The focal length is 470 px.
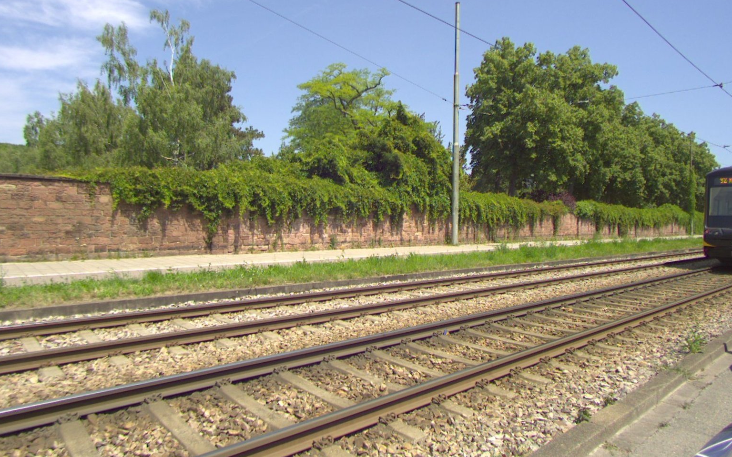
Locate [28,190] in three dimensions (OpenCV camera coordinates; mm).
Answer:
(-8387, -902, 11176)

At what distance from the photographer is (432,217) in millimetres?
23012

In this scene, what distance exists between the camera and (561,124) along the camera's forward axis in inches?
1388

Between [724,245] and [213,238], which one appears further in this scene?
[724,245]

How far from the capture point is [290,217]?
1679 cm

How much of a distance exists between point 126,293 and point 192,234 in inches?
265

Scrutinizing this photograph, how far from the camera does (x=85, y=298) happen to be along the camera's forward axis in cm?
713

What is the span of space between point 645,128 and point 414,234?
54741mm

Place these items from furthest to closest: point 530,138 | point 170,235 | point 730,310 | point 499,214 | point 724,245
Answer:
point 530,138 > point 499,214 > point 724,245 > point 170,235 > point 730,310

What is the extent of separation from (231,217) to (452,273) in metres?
7.07

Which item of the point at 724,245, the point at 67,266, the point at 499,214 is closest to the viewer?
the point at 67,266

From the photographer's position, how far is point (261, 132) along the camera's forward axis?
5402 cm

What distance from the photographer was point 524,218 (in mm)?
29568

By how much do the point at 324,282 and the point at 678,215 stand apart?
6051 centimetres

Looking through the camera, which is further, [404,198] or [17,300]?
[404,198]

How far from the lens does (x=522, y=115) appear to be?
37.4 meters

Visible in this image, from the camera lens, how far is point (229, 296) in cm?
860

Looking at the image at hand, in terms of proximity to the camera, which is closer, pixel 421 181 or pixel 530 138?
pixel 421 181

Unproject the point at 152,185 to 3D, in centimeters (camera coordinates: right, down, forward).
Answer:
(-606, -117, 1299)

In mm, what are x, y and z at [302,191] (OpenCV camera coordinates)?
(-2309, -1279, 16880)

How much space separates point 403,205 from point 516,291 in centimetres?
1069

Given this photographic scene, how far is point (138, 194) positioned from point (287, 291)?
20.4 ft

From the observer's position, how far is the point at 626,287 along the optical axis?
452 inches
